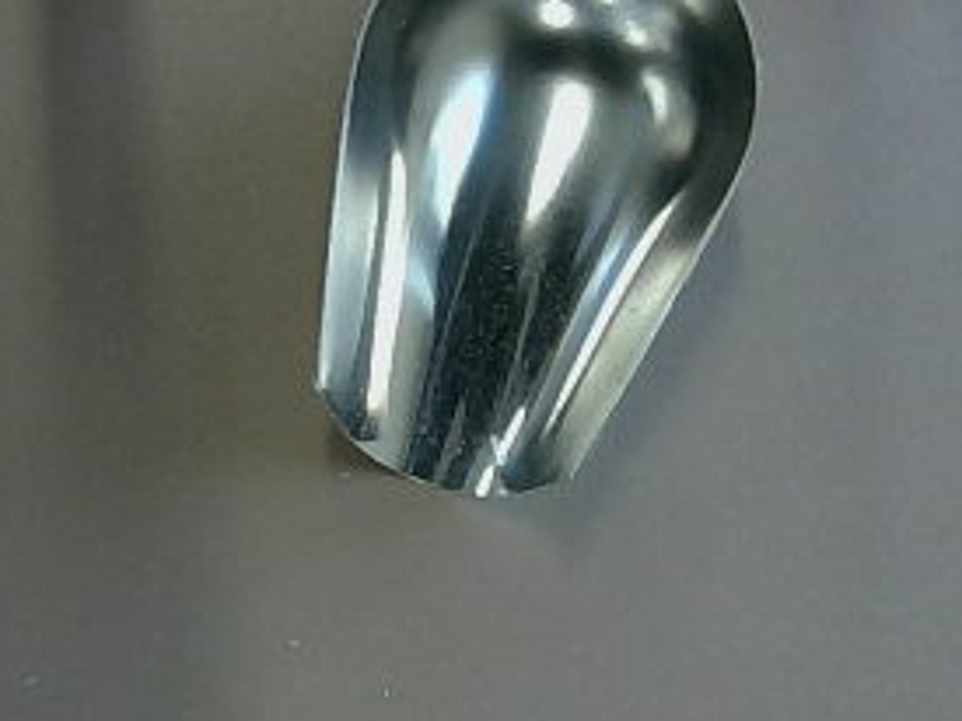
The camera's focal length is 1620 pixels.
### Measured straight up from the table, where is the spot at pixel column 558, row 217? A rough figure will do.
3 cm

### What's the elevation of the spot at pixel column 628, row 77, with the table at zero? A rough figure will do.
3 cm

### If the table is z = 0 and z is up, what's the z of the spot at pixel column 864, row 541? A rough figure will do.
0 cm

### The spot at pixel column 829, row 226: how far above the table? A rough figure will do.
0 cm

